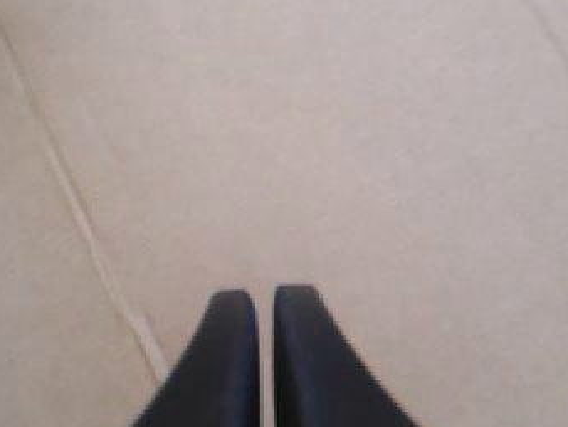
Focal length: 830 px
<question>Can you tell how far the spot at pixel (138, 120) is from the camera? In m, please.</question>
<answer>It's roughly 0.305 m from the lens.</answer>
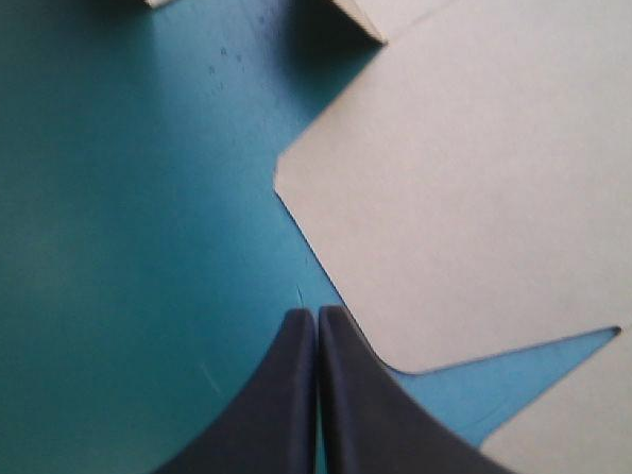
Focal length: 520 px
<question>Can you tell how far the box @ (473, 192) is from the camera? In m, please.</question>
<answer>It's roughly 0.265 m from the lens.</answer>
